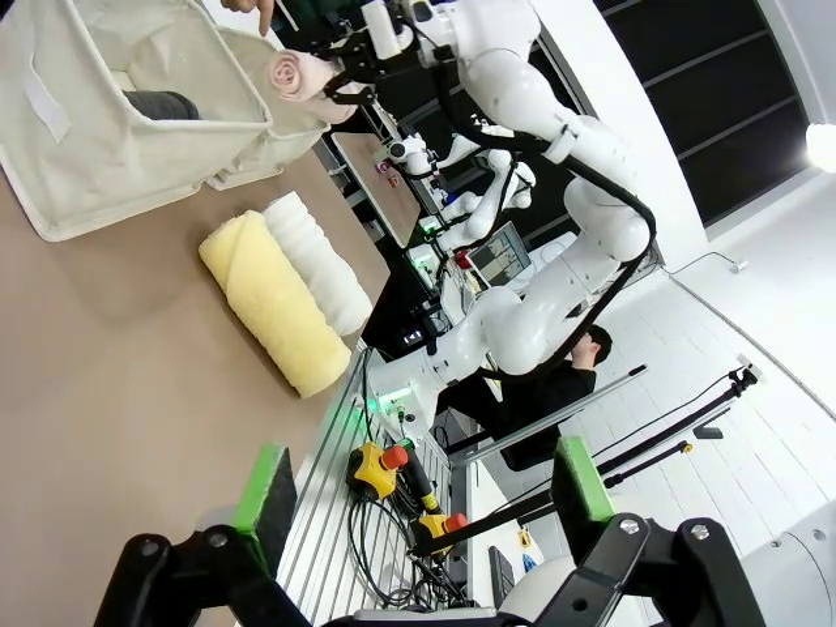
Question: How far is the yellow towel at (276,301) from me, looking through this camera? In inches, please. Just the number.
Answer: 19.3

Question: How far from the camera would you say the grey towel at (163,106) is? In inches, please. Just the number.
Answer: 16.0

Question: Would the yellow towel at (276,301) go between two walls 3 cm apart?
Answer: No.

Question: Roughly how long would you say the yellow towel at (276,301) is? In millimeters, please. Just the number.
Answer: 213

